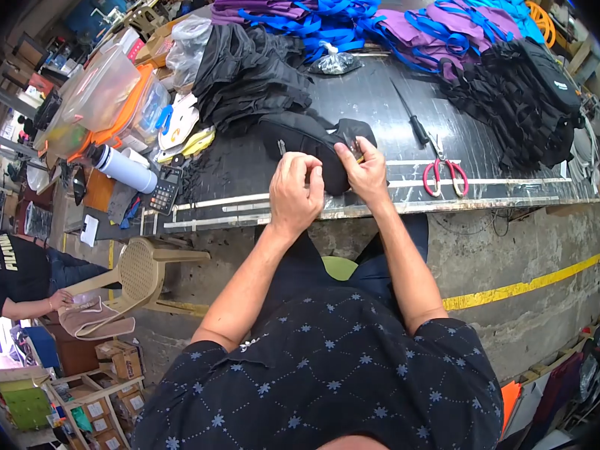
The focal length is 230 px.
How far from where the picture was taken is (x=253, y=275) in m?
0.39

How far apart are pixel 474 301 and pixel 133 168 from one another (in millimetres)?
1771

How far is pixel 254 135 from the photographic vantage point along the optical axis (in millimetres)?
616

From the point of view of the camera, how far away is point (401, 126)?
557 mm

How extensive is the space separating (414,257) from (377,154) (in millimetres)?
199

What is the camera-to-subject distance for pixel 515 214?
40.10 inches

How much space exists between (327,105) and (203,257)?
120.1cm

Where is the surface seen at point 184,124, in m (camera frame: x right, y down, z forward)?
(-0.369, -0.325, 0.624)

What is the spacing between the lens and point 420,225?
0.62 m

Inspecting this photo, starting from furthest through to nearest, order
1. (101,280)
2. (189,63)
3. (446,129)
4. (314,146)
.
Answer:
(101,280)
(189,63)
(446,129)
(314,146)

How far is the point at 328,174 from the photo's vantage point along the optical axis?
1.750 feet

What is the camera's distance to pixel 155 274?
97.9cm

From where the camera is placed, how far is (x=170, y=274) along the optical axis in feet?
4.88

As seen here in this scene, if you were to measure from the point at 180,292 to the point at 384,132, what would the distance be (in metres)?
1.55

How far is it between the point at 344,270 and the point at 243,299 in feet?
1.19

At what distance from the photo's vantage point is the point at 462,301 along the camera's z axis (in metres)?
1.07

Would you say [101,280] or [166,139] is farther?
[101,280]

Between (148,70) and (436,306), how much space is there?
3.576 ft

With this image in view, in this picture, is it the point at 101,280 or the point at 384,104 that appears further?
the point at 101,280

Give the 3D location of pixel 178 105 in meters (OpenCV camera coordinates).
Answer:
(-0.453, -0.451, 0.691)

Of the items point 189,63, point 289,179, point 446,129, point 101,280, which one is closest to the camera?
point 289,179

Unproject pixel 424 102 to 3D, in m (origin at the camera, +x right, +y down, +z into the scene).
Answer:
(0.382, -0.381, 0.562)

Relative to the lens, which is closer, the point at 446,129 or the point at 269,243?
the point at 269,243
